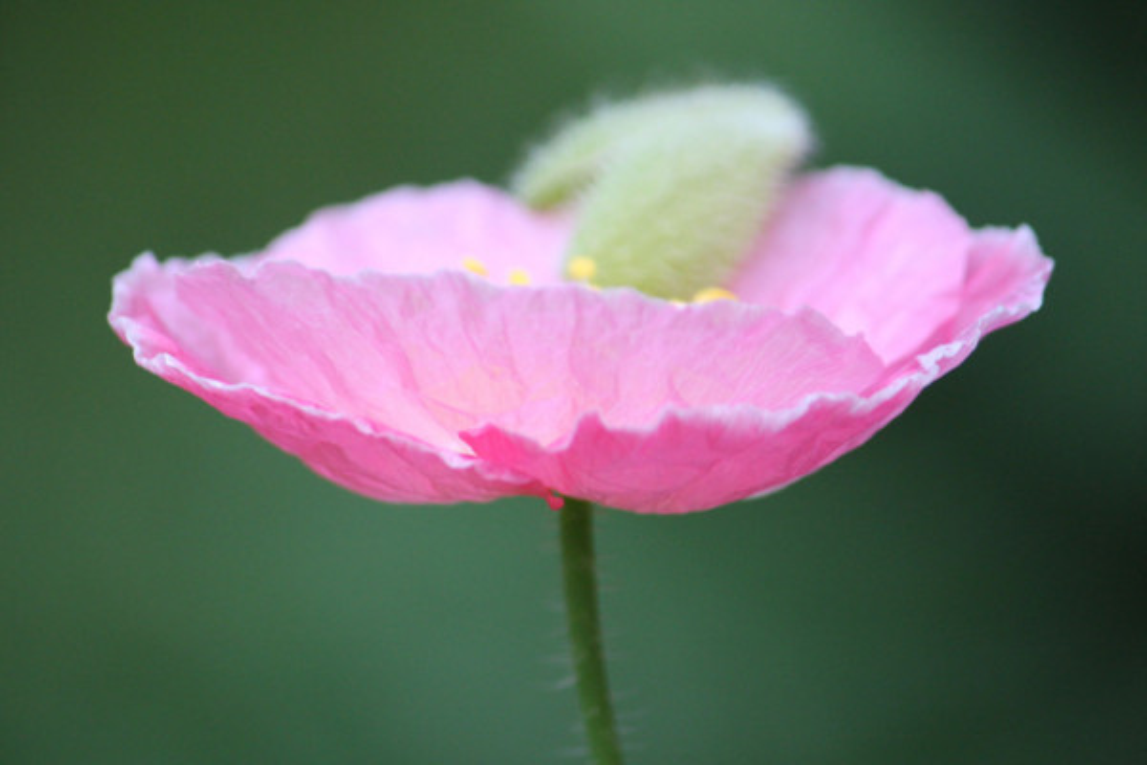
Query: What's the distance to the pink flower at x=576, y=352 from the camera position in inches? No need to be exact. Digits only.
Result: 6
